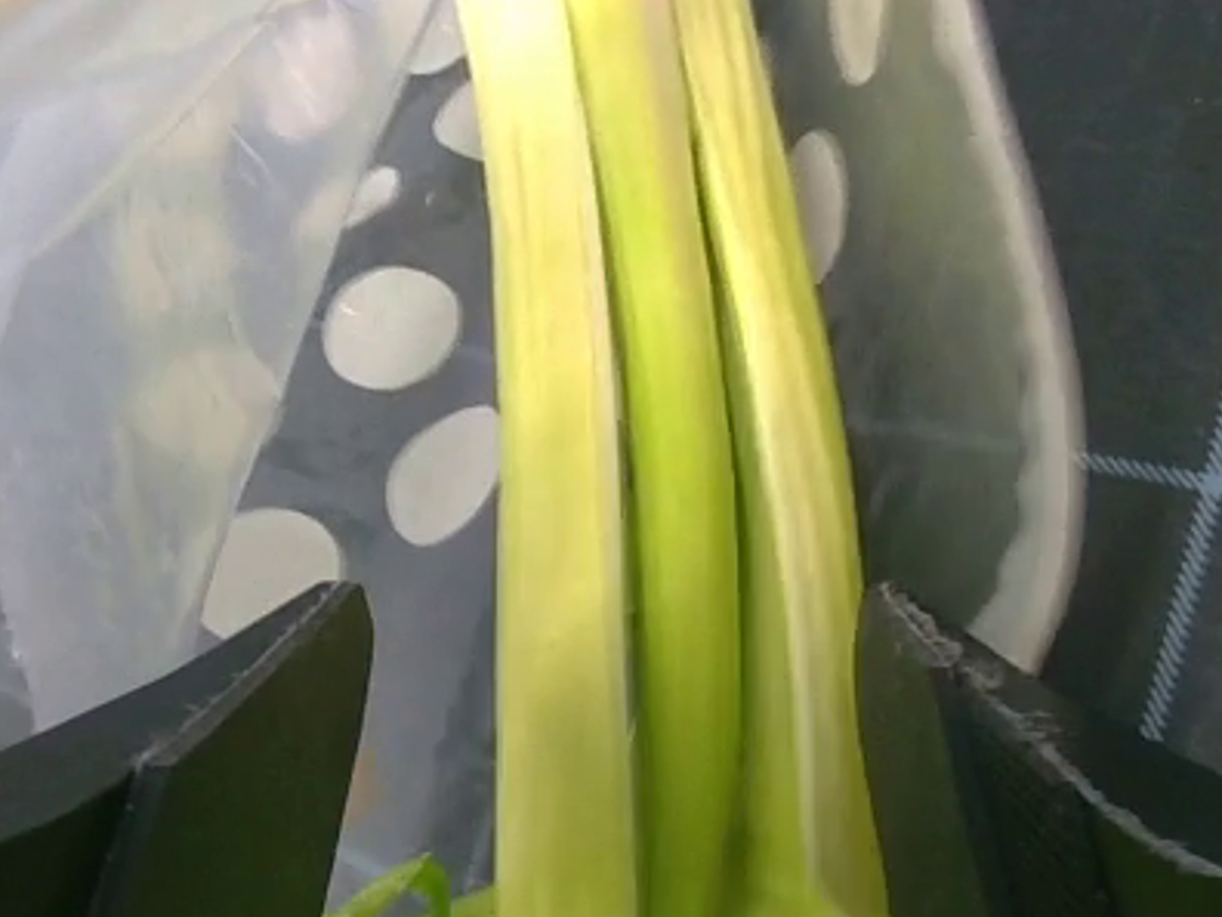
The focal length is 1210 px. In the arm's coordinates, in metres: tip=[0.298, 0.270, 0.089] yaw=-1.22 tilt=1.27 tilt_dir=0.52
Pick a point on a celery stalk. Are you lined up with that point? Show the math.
Celery stalk: pixel (566, 819)
Going straight down, the gripper lands at: (654, 647)
Gap right in the image: about -0.008 m
Gap up in the image: about -0.023 m
Image right, in the arm's axes = (cos(yaw), sin(yaw)) = (cos(-1.22), sin(-1.22)) = (0.344, -0.939)
Image up, in the arm's axes = (-sin(yaw), cos(yaw)) = (0.939, 0.344)
Move = gap right * image right + gap up * image up = -0.008 * (0.344, -0.939) + (-0.023) * (0.939, 0.344) = (-0.024, 0.000) m
New position = tip + move = (0.298, 0.270) + (-0.024, 0.000) = (0.274, 0.270) m
Length of the move = sqrt((-0.024)^2 + 0.000^2) = 0.024 m
Lined up (within 0.02 m)? 0.024 >= 0.02, so no
